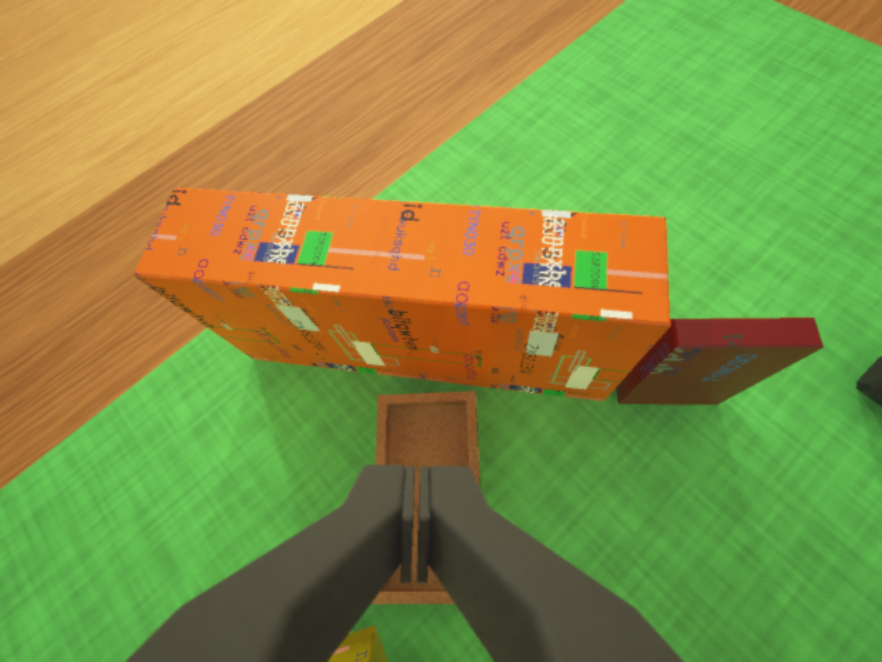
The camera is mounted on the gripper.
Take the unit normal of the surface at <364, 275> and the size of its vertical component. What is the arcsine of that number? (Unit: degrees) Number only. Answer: 90
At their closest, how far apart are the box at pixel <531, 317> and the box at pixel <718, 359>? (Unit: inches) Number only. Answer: 0.2
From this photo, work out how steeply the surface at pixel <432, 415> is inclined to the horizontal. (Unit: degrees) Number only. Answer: 0
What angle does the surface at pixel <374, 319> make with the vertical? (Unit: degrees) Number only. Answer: 0
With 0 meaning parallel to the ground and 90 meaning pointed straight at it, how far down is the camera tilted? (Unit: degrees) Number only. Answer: 66
